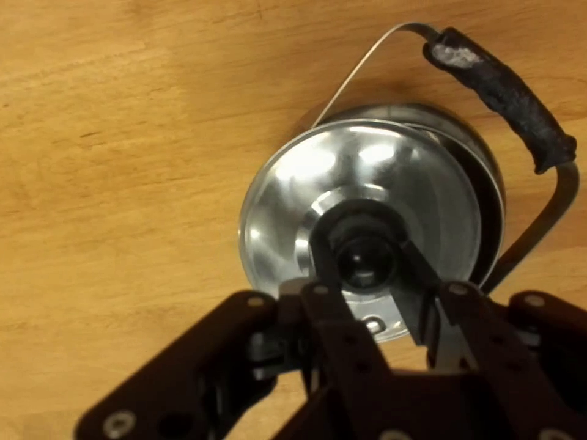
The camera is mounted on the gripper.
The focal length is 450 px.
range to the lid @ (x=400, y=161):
16.9 cm.
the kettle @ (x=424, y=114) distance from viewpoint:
17.6 cm.
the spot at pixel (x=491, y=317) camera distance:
11.0 cm.
